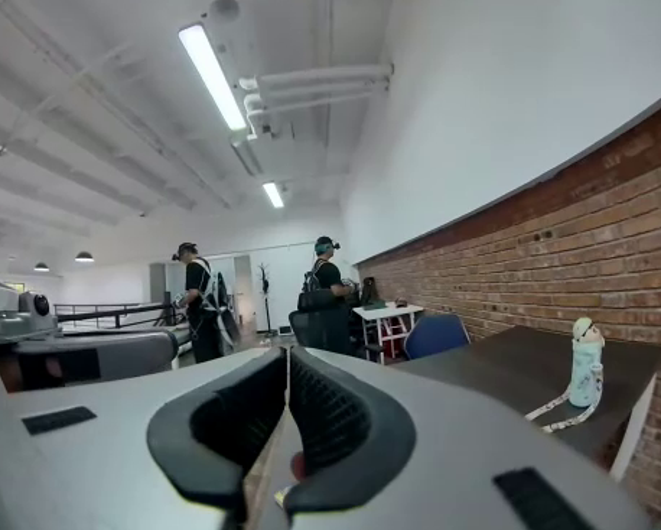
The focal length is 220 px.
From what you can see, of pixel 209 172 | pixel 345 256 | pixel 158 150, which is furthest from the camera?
pixel 345 256

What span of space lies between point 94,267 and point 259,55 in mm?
8233

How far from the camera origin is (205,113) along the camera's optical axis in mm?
2310

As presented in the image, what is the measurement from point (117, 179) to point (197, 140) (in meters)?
2.59

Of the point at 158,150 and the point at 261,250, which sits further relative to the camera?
the point at 261,250

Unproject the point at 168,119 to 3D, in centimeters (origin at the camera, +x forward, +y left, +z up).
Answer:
(216.0, 226.8, 210.1)

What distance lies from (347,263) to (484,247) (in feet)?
14.05

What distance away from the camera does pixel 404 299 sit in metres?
3.00

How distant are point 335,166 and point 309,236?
7.041ft

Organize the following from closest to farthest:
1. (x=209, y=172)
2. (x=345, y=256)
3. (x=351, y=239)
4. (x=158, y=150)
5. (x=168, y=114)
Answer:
(x=168, y=114)
(x=158, y=150)
(x=209, y=172)
(x=351, y=239)
(x=345, y=256)

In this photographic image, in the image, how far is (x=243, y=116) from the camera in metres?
1.92

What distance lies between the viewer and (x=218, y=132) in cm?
277.5

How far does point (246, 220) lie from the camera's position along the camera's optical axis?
5602mm

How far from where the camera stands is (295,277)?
5.55 metres

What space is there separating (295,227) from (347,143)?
287.4 cm

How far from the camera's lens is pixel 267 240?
5.59 meters

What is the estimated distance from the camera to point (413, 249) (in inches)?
99.87

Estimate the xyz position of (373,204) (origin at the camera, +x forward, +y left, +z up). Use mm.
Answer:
(3217, -654, 895)

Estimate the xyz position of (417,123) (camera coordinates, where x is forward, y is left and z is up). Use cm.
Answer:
(159.4, -77.5, 114.9)

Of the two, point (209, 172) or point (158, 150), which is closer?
point (158, 150)

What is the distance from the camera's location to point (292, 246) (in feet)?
18.44

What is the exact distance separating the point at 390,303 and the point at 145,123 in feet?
14.65

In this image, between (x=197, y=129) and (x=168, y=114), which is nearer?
(x=168, y=114)
